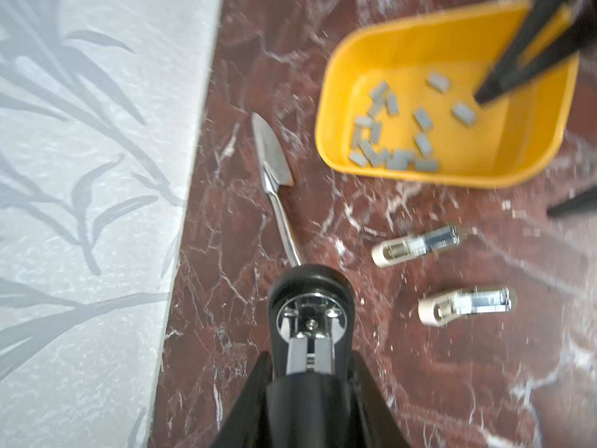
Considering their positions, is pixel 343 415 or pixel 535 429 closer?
pixel 343 415

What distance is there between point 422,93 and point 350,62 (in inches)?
4.03

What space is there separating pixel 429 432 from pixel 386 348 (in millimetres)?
95

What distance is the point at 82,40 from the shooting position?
0.42 metres

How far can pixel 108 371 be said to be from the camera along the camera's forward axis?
528 millimetres

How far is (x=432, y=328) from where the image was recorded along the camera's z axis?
30.0 cm

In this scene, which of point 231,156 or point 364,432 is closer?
point 364,432

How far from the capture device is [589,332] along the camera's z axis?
0.750 ft

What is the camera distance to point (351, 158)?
363 mm

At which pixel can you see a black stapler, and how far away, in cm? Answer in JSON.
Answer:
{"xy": [310, 286], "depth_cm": 9.8}

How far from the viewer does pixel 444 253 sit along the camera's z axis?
29.8 centimetres

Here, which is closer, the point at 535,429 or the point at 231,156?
the point at 535,429

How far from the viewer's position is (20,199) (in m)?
0.40

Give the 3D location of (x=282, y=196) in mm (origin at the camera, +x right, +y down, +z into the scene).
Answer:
(-26, -45, 432)

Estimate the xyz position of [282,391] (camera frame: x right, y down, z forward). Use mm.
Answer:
(-4, 43, 70)

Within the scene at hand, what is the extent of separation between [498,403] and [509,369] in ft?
0.12

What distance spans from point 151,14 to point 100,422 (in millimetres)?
754

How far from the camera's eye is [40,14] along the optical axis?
1.249ft
